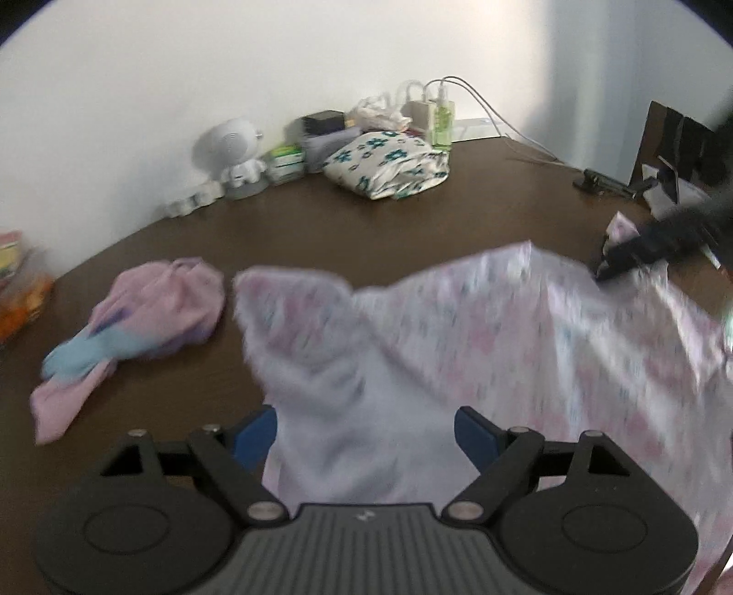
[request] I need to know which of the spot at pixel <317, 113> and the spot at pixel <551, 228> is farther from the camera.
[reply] The more distant is the spot at pixel <317, 113>.
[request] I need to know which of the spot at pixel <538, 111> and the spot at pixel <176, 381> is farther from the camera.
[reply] The more distant is the spot at pixel <538, 111>.
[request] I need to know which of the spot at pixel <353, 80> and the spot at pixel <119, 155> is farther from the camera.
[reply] The more distant is the spot at pixel <353, 80>.
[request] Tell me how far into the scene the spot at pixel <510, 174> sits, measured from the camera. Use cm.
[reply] Maybe 48.4 cm.
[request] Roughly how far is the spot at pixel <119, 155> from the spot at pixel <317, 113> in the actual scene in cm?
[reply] Straight line: 36.5 cm.
